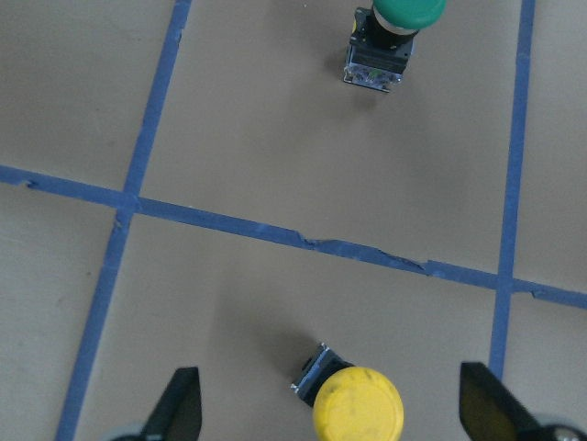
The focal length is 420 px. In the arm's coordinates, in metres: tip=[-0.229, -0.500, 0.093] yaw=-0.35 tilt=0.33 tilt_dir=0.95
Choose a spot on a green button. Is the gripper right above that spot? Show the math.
Green button: at (394, 28)
Spot straight below the gripper: (303, 355)
Error right in the image ~ 0.043 m
Error up in the image ~ 0.166 m
Image right, in the arm's axes = (cos(yaw), sin(yaw)) = (cos(-0.35), sin(-0.35)) = (0.939, -0.343)
Image up, in the arm's axes = (-sin(yaw), cos(yaw)) = (0.343, 0.939)
Move = error right * image right + error up * image up = 0.043 * (0.939, -0.343) + 0.166 * (0.343, 0.939) = (0.097, 0.141) m
Target = tip + move = (-0.229, -0.500) + (0.097, 0.141) = (-0.132, -0.359) m
Length of the move = sqrt(0.097**2 + 0.141**2) = 0.171 m
Lined up (within 0.02 m)? 0.171 >= 0.02, so no
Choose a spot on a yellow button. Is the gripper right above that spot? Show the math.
Yellow button: at (358, 416)
Spot straight below the gripper: (303, 355)
Error right in the image ~ 0.017 m
Error up in the image ~ -0.020 m
Image right, in the arm's axes = (cos(yaw), sin(yaw)) = (cos(-0.35), sin(-0.35)) = (0.939, -0.343)
Image up, in the arm's axes = (-sin(yaw), cos(yaw)) = (0.343, 0.939)
Move = error right * image right + error up * image up = 0.017 * (0.939, -0.343) + (-0.020) * (0.343, 0.939) = (0.009, -0.025) m
Target = tip + move = (-0.229, -0.500) + (0.009, -0.025) = (-0.220, -0.525) m
Length of the move = sqrt(0.009**2 + (-0.025)**2) = 0.027 m
Lined up (within 0.02 m)? 0.027 >= 0.02, so no
